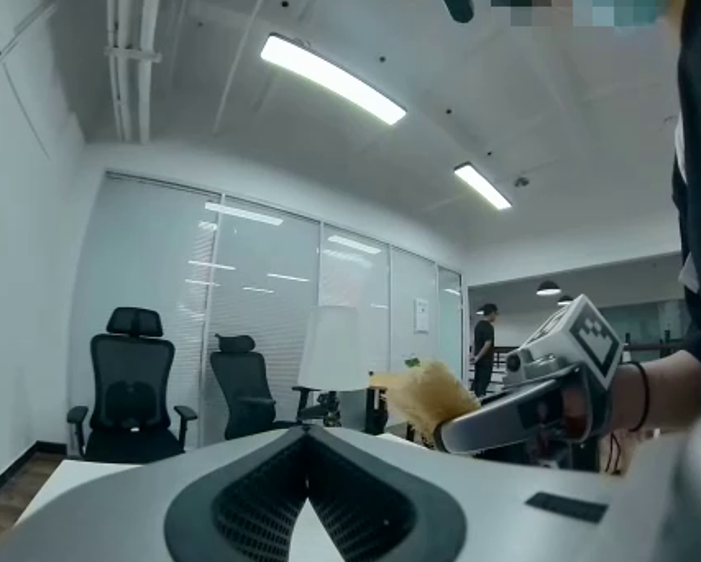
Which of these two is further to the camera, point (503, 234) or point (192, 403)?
point (503, 234)

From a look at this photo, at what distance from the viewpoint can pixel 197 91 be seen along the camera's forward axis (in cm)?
202.2

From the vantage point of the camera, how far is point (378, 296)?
311.4 cm

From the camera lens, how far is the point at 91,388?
3.642ft

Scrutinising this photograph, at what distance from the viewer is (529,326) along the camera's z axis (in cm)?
436.7

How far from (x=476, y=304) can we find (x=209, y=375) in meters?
5.07

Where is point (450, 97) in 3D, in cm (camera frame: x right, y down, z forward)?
(122.2, -211.2, 255.8)

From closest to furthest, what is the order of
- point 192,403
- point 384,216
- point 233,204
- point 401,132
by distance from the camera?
1. point 192,403
2. point 233,204
3. point 401,132
4. point 384,216

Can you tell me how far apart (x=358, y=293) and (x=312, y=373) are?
2.46 m

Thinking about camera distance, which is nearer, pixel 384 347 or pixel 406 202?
pixel 384 347

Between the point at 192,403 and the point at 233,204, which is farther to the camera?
the point at 233,204

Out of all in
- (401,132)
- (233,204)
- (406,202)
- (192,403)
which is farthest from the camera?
(406,202)

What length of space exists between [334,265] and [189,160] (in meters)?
1.84

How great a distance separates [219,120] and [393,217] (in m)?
2.51

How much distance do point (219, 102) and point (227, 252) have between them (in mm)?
1762

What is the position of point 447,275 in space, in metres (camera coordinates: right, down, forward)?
(1.667, -0.114, 4.273)

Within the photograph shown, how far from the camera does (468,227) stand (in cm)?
471.8

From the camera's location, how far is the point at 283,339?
2239 millimetres

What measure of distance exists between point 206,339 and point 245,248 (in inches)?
35.58

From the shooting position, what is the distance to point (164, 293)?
1.65 m

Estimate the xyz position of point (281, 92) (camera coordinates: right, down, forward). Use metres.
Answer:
(-0.639, -2.020, 2.261)

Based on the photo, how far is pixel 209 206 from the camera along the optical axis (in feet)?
6.60

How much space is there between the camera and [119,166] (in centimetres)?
150.9
